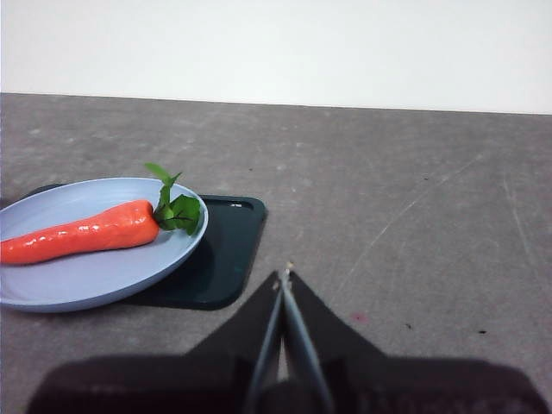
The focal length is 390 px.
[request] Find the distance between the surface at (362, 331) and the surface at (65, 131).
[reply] 56.0 centimeters.
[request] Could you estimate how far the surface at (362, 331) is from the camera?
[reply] 29.1 centimeters.
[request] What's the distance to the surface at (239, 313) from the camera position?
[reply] 9.7 centimeters.
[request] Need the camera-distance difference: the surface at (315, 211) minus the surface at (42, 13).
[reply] -28.3 centimeters.
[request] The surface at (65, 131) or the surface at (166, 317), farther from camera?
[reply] The surface at (65, 131).
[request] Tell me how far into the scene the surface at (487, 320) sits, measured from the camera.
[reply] 30.1 centimeters.
